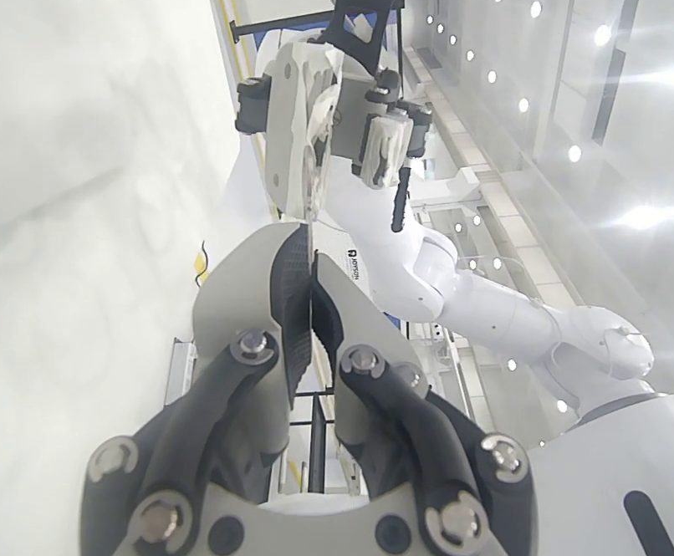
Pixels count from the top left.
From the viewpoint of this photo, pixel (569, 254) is 5.2 meters away.
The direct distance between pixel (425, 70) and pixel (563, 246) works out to 3.8 meters.
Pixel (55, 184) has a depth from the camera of 0.2 meters.
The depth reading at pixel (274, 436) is 0.1 meters.
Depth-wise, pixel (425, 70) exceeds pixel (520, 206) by 1.1 meters.
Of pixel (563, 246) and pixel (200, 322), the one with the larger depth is pixel (563, 246).
